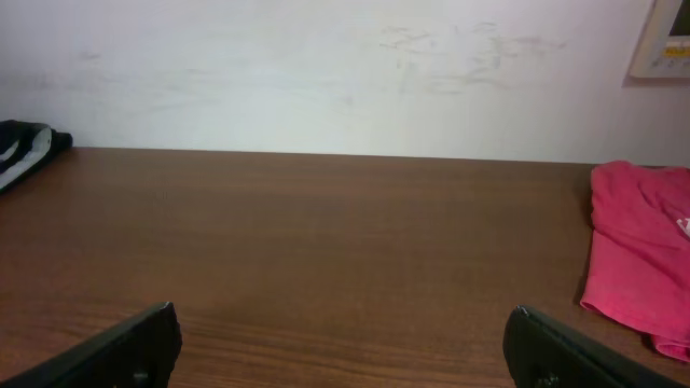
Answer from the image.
How far forward, along the gripper's axis, is the red shirt seen at column 647, row 250 from the tips of the jaws? In centimetres, please.
24 cm.

How far left/right must the TCP travel to sit in line with the red shirt seen at column 647, row 250? In centimetres, please.
Right by 33 cm.

